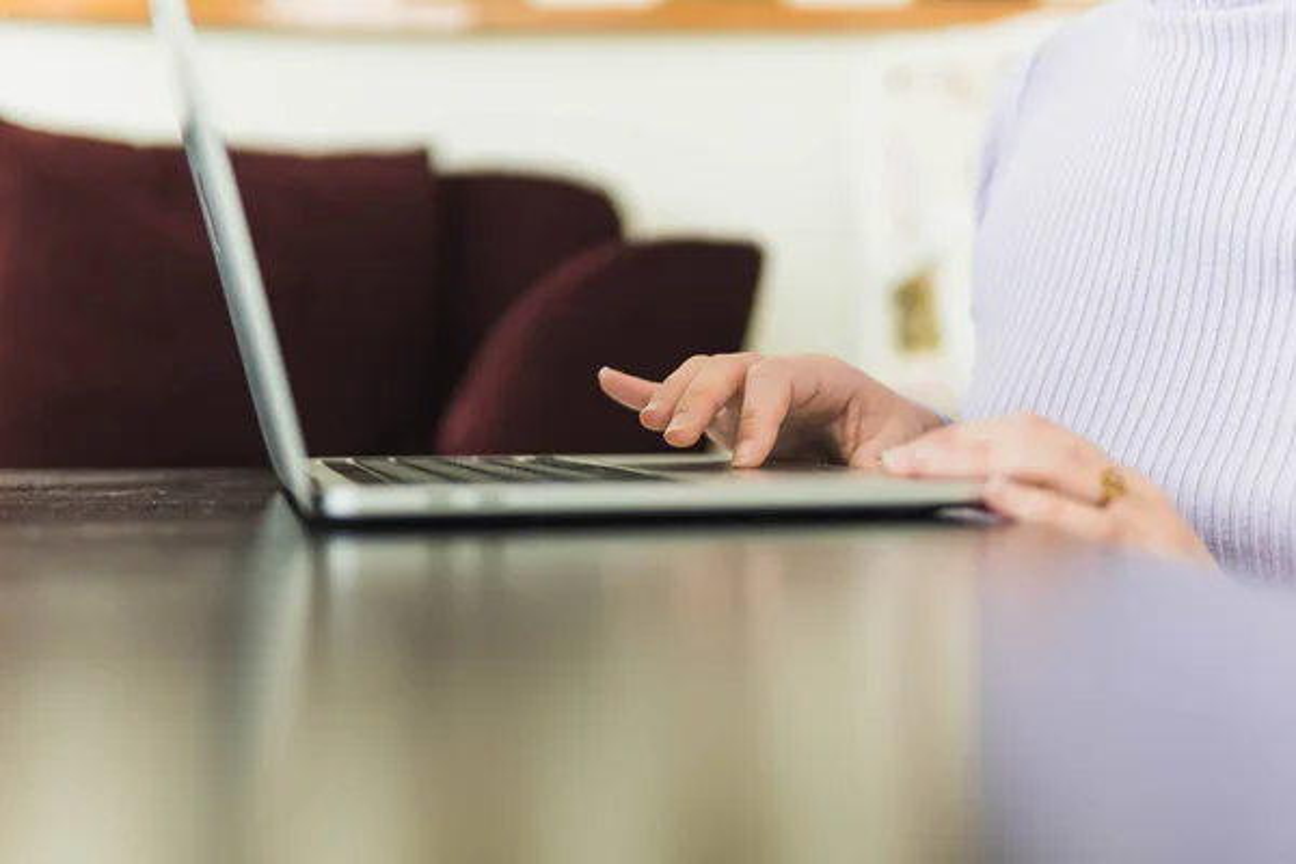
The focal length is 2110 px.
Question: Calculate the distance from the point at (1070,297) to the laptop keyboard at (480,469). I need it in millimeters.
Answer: I'd say 337 millimeters.

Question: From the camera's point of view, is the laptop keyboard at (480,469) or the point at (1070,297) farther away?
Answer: The point at (1070,297) is further.

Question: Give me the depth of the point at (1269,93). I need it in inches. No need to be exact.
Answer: Around 34 inches.

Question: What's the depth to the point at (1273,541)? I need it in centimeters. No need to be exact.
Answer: Its depth is about 78 centimeters.

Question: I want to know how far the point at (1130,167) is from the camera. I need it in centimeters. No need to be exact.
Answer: Depth: 90 centimeters.

